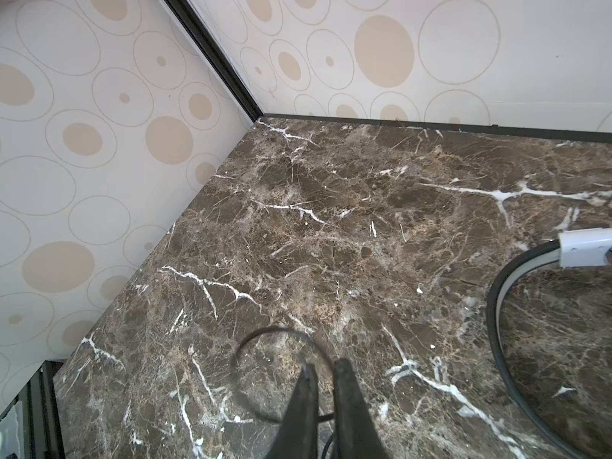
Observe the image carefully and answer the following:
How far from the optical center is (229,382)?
1.169 ft

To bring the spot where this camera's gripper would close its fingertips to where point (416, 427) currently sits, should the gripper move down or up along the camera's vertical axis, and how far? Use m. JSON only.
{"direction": "down", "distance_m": 0.124}

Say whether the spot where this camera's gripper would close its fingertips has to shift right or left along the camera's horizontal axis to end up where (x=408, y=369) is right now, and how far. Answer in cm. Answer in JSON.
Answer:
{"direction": "right", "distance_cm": 10.0}

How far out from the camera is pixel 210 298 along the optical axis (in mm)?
454

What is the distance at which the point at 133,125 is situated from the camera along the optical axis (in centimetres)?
59.4

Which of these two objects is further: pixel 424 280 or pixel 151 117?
pixel 151 117

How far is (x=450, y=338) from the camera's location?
25.4cm

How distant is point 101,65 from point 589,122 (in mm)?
811

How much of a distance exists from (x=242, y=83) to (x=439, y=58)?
20.31 inches

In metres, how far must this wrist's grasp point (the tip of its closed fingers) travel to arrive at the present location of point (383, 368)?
0.213

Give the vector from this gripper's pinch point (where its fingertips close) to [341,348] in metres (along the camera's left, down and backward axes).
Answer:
(-0.036, 0.082, -0.209)

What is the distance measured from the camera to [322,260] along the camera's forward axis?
37.9 cm

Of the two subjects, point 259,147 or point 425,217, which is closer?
point 425,217

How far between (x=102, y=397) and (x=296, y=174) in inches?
19.24

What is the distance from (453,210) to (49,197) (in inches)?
28.23

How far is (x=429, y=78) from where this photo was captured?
0.383 meters

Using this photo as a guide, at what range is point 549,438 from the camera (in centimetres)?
17.6

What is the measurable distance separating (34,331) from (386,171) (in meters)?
0.760

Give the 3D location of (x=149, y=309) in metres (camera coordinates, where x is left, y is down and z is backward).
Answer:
(0.295, 0.142, -0.520)

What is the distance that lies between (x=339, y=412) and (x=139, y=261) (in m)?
0.740

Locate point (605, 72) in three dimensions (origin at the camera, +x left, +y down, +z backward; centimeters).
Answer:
(-33.1, -16.2, -25.4)

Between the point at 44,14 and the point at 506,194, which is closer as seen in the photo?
the point at 506,194

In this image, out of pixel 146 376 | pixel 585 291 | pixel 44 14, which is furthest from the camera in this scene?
pixel 44 14

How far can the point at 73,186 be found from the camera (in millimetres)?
557

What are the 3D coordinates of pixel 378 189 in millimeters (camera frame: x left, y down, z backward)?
(-114, -59, -392)

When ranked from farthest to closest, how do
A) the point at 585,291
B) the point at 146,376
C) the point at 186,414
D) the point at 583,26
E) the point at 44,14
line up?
the point at 44,14, the point at 146,376, the point at 186,414, the point at 583,26, the point at 585,291

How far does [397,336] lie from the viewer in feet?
0.918
